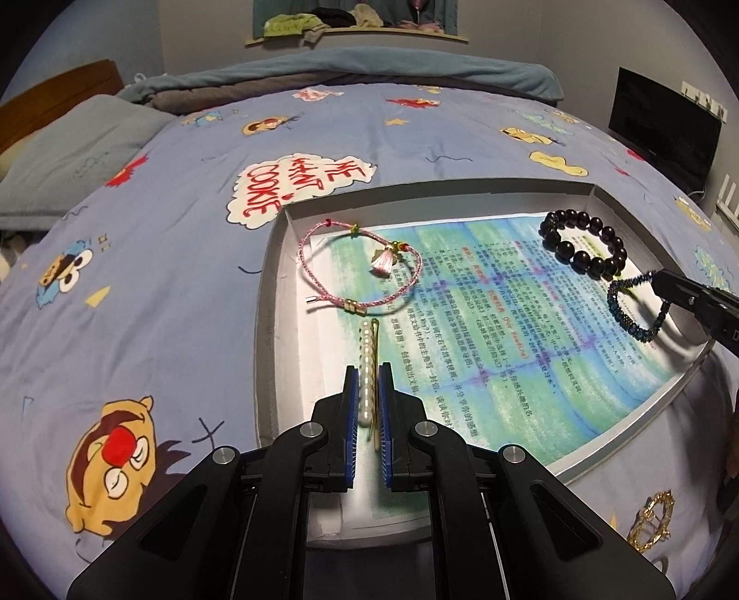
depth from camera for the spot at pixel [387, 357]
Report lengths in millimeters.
137 millimeters.
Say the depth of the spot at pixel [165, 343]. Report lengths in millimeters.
143 millimeters.
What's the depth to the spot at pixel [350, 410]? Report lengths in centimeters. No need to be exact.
9 centimeters.
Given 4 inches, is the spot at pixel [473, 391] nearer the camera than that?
No.
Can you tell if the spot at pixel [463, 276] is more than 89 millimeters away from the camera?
Yes.
